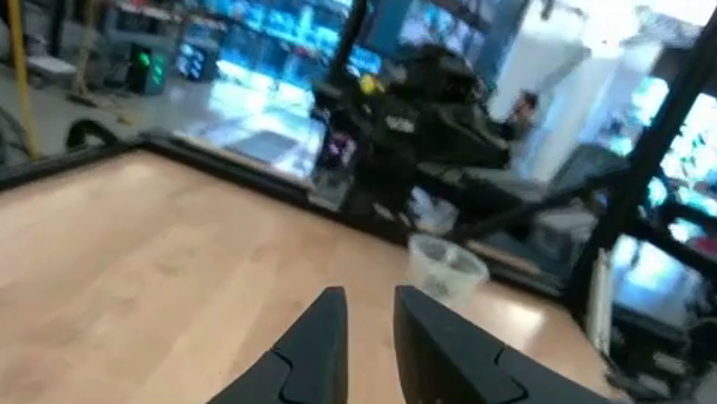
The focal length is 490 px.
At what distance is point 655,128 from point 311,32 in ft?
13.450

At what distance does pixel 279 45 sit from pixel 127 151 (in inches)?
159.26

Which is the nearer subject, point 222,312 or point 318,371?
point 318,371

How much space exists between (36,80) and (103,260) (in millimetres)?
3917

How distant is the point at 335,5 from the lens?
4380mm

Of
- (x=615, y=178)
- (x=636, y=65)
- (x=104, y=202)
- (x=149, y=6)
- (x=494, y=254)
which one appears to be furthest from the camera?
(x=149, y=6)

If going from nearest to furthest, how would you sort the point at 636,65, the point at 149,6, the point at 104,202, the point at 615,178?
the point at 104,202 < the point at 615,178 < the point at 636,65 < the point at 149,6

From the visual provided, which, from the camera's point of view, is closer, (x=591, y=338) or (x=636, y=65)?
(x=591, y=338)

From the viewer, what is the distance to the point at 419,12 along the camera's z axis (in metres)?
1.359

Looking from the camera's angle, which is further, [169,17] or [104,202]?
[169,17]

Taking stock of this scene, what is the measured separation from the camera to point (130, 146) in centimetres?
74.2

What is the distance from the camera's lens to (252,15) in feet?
14.652

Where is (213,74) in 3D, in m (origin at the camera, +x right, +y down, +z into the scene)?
(-1.395, -1.217, 4.598)

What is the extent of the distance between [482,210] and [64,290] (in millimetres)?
892

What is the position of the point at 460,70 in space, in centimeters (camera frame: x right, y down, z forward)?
(12.3, -16.2, 61.4)

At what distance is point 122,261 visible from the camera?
1.459 ft

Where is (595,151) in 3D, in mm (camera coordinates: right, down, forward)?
(1217, -259, 2610)

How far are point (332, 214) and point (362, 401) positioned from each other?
438 millimetres

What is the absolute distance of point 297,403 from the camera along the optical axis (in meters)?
0.058

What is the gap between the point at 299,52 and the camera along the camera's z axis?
4521 millimetres

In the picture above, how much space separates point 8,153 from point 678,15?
4153mm

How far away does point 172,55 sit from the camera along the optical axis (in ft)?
14.550

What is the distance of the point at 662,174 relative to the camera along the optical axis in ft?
2.545
